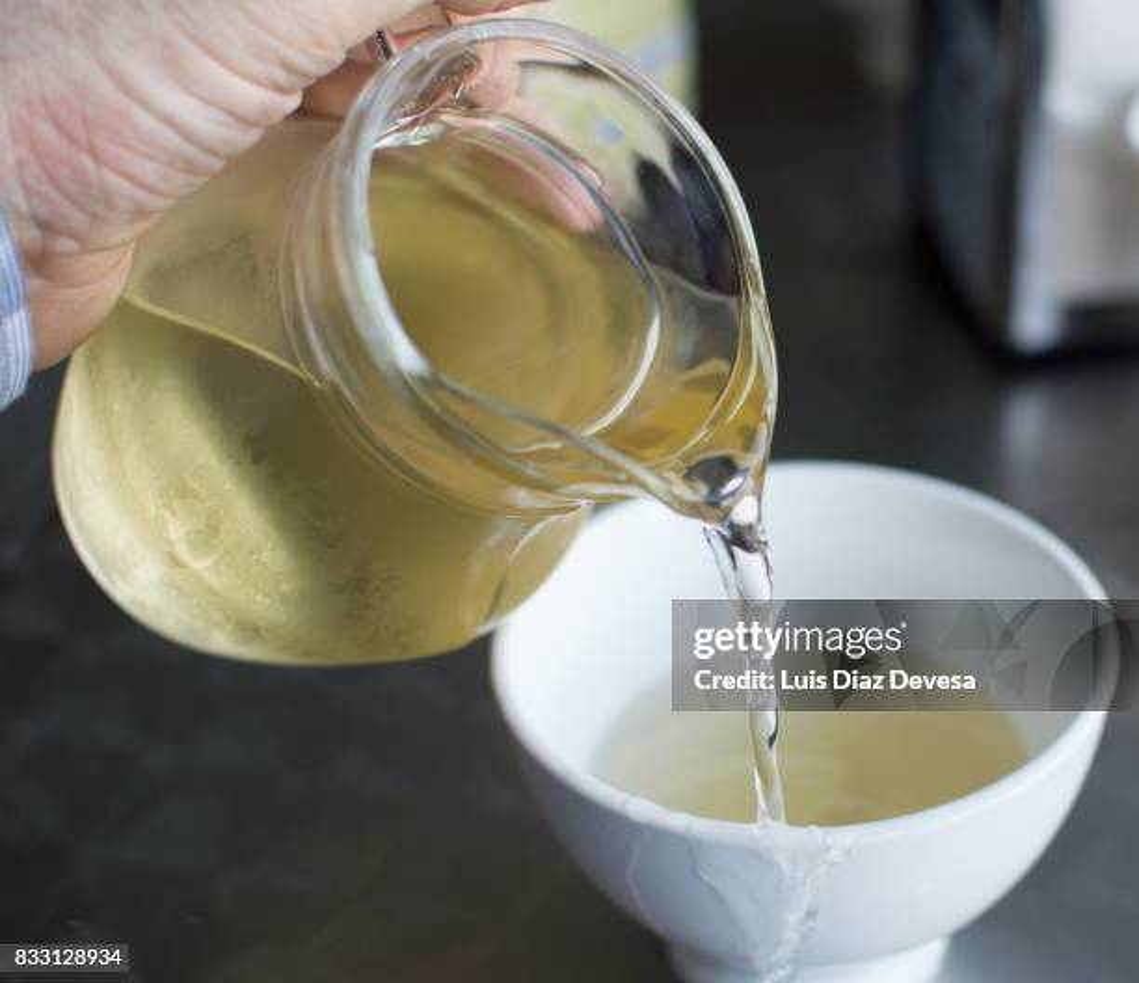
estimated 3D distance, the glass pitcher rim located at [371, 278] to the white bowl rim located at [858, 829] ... 13.3 centimetres
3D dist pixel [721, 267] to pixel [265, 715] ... 21.0 centimetres
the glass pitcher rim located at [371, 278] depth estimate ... 46.4 centimetres
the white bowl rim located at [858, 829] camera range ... 50.0 centimetres
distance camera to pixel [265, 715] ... 68.1 centimetres
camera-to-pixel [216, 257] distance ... 51.1 centimetres
